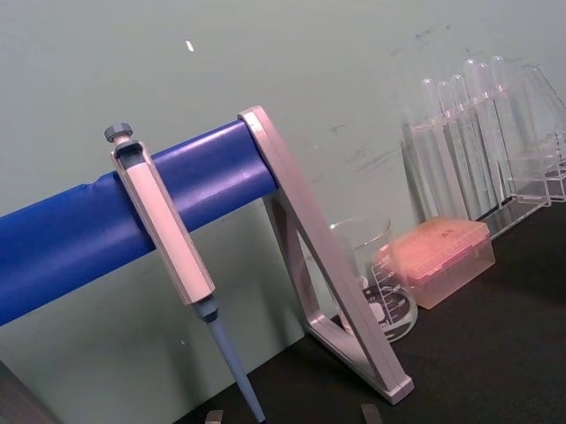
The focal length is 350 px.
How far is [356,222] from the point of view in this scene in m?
0.503

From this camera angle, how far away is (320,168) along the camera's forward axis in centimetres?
49.1

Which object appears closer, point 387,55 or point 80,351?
point 80,351

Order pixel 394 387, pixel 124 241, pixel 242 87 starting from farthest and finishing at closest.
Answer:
1. pixel 242 87
2. pixel 394 387
3. pixel 124 241

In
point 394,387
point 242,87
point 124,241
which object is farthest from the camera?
point 242,87

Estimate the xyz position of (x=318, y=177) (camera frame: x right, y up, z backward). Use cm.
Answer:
(4.8, 4.2, -49.0)

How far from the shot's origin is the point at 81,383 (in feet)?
1.234

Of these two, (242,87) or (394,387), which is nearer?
(394,387)

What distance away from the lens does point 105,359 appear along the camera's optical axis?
15.07 inches

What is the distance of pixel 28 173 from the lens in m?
0.357

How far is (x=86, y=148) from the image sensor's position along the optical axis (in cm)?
37.7

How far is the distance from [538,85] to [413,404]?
622mm

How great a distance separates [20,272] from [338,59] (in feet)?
1.444

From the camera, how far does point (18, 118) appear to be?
0.351 metres

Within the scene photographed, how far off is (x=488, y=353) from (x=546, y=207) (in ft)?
1.067

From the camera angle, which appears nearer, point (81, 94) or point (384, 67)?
point (81, 94)

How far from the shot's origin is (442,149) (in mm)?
551

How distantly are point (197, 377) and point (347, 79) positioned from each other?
44.7 centimetres

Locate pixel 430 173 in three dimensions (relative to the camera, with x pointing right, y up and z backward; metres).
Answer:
(0.234, 0.053, -0.559)

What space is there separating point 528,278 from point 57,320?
54.6 centimetres

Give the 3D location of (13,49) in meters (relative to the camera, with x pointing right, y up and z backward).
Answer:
(-0.272, 0.159, -0.347)

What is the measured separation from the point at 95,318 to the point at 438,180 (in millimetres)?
514

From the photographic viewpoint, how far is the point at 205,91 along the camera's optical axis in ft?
1.384
